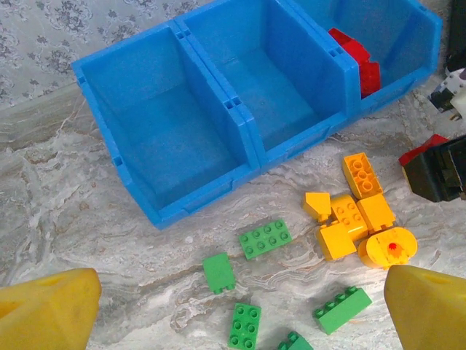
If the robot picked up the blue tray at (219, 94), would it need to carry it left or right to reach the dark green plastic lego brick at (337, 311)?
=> right
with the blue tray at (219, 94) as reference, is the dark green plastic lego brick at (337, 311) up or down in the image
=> down
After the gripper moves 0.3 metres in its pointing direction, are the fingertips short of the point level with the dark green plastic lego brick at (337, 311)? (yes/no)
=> No
